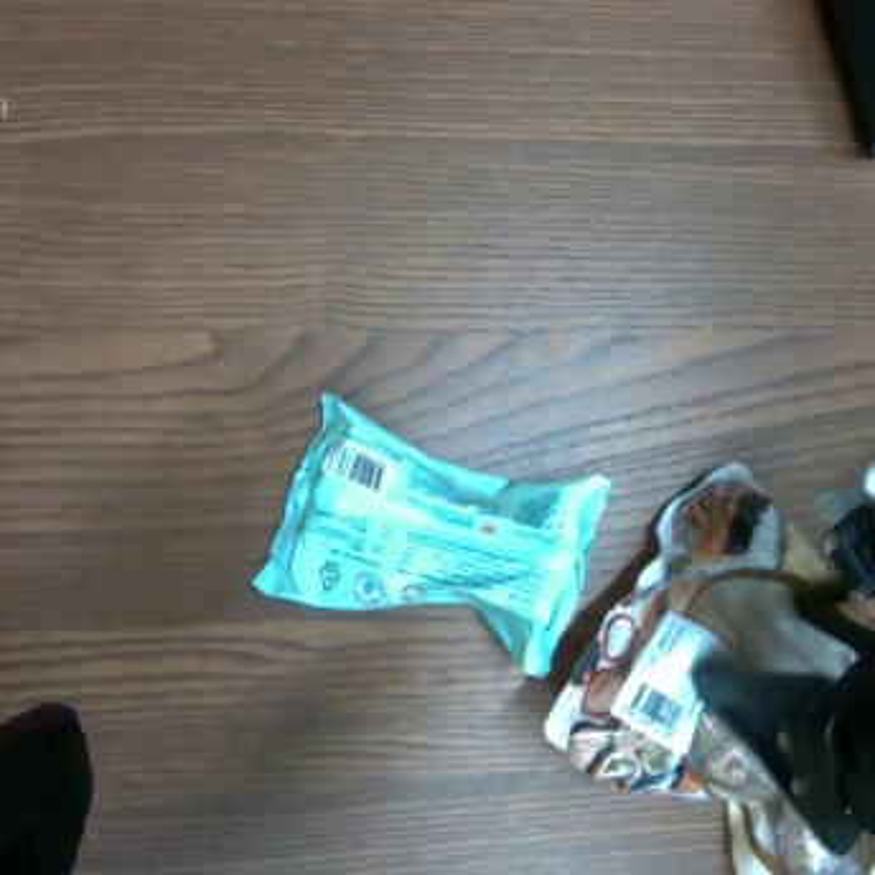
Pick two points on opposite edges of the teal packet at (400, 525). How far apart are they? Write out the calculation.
Physical size ≈ 12.5 cm
Endpoints: (292, 493), (584, 581)
Size in pixels = √((584 − 292)² + (581 − 493)²) = 305 px
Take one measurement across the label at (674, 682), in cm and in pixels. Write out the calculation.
Physical size ≈ 4.8 cm
Endpoints: (646, 733), (704, 631)
Size in pixels = √((704 − 646)² + (733 − 631)²) = 117 px
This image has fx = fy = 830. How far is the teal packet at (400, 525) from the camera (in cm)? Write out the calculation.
Distance from the camera = focal length × physical size / size in pixels = 830 × 12.5 / 305 = 34.0 cm
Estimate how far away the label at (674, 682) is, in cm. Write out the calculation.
Distance from the camera = focal length × physical size / size in pixels = 830 × 4.8 / 117 = 34.1 cm
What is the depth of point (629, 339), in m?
0.380
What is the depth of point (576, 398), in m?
0.375
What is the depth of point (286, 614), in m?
0.348
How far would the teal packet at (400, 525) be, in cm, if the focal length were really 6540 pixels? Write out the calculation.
Distance from the camera = focal length × physical size / size in pixels = 6540 × 12.5 / 305 = 268.0 cm
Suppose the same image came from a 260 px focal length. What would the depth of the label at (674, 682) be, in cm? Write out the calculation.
Distance from the camera = focal length × physical size / size in pixels = 260 × 4.8 / 117 = 10.7 cm
